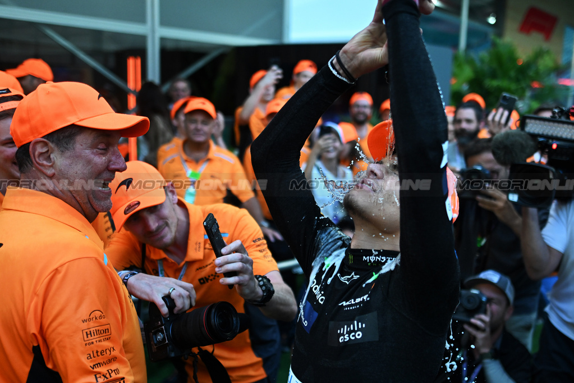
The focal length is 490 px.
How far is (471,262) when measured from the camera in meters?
3.75

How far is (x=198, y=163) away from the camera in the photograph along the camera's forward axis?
4.83m

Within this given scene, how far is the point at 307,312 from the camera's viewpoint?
1.65 meters

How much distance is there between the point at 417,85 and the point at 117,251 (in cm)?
194

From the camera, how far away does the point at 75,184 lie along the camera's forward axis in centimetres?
157

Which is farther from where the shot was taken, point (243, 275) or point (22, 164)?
point (243, 275)

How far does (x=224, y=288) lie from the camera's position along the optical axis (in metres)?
2.53

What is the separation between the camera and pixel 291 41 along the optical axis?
1065 centimetres

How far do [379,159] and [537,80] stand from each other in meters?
11.9

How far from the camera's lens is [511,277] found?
400 cm

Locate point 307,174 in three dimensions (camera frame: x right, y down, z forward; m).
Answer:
(0.19, -0.16, 4.61)

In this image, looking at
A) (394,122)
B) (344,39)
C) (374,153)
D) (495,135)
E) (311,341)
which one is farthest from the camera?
(344,39)

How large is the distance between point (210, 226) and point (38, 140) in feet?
2.34

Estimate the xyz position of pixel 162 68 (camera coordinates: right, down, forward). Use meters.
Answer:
(-2.13, -2.11, 8.37)

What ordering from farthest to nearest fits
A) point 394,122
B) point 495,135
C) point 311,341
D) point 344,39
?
point 344,39
point 495,135
point 311,341
point 394,122

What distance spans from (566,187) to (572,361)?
1.05m

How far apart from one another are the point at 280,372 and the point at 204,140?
7.56ft

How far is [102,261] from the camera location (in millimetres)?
1451

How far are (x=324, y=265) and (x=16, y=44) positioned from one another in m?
6.42

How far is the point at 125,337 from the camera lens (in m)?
1.54

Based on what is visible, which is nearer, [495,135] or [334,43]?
[495,135]

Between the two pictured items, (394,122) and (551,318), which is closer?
(394,122)

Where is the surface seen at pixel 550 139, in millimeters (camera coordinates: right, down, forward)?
(1713, -338, 3222)
